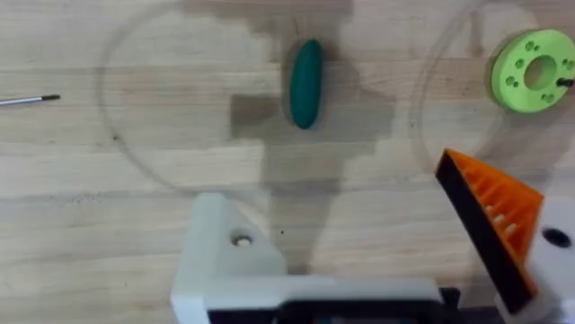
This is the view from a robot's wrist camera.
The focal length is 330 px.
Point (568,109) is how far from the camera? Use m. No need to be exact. 0.40 m
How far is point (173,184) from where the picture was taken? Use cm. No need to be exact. 39 cm
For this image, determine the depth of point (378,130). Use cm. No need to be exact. 39 cm
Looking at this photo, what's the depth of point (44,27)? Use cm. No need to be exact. 34 cm
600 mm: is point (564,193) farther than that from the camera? nope
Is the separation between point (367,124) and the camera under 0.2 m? nope
